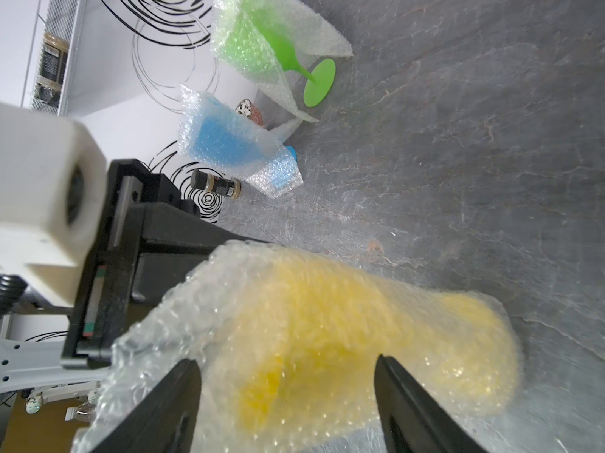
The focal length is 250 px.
1. Tell me the distance from the viewpoint to pixel (188, 432). No need to be exact. Use a full sentence.
Pixel (188, 432) appears at a camera distance of 83 millimetres.
2. What's the camera depth reading for pixel (466, 59)? No need to be exact. Use a full sentence.
In this image, the depth of pixel (466, 59) is roughly 253 millimetres.
3. the depth at pixel (409, 93)? No need to be exact. Use a full sentence.
Measured from the camera, pixel (409, 93) is 292 millimetres away.
4. depth from camera for pixel (556, 53)
No need to be exact. Use a full sentence.
The camera is separated from pixel (556, 53) by 203 millimetres.
5. Estimate the distance between the camera and pixel (584, 185). No need to be exact. Use a full sentence.
Pixel (584, 185) lies at roughly 179 millimetres from the camera.
6. Answer this for the image: pixel (571, 332) closer to the camera than pixel (28, 372)? Return a boolean.
True
